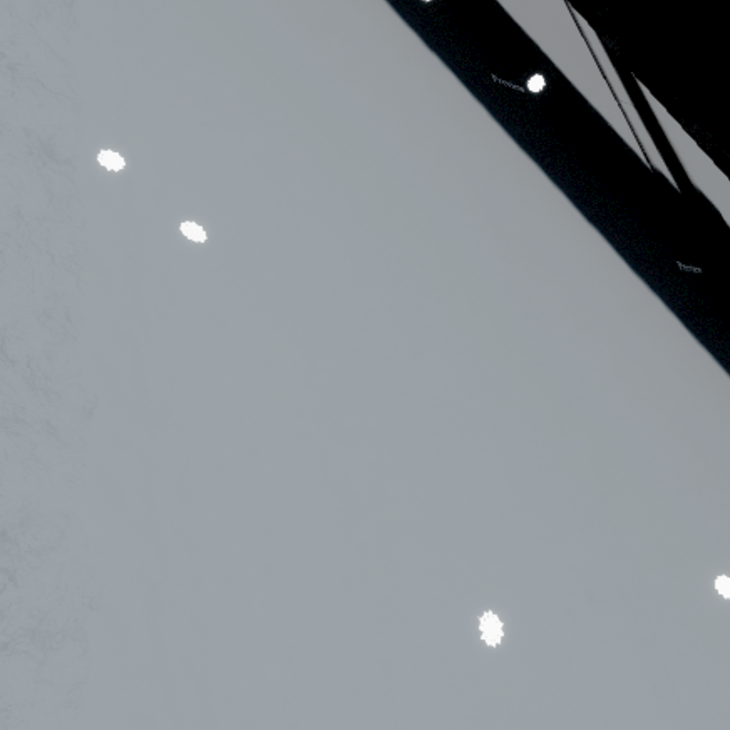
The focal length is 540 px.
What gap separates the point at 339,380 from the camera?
12.4 feet

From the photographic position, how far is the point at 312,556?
3.24 meters

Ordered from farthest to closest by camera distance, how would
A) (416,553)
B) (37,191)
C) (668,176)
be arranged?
1. (668,176)
2. (416,553)
3. (37,191)

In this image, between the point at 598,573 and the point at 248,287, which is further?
the point at 598,573

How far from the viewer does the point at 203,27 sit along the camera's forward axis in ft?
14.1

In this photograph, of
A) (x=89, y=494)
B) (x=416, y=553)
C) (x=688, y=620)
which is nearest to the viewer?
(x=89, y=494)

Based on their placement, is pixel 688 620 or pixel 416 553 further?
pixel 688 620

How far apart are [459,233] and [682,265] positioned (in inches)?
171

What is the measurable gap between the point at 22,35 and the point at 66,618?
3564 mm

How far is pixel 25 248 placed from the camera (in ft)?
9.02

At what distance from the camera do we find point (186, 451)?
3002 millimetres

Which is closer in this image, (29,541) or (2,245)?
(29,541)

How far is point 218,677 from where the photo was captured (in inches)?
107

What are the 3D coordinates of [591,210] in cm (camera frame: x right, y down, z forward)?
(282, -199, 706)

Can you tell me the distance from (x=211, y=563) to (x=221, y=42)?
13.7 ft

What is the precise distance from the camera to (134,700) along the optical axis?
248cm

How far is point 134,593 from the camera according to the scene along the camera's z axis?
2614 millimetres

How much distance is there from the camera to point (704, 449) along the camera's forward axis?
629 centimetres

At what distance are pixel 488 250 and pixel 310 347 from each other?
2.53 m

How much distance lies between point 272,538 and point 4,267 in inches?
83.5

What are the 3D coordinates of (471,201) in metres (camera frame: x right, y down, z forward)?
(1.07, -1.71, 5.60)

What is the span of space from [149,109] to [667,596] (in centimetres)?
570

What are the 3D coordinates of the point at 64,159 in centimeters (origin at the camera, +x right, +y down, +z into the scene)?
(-193, -131, 312)
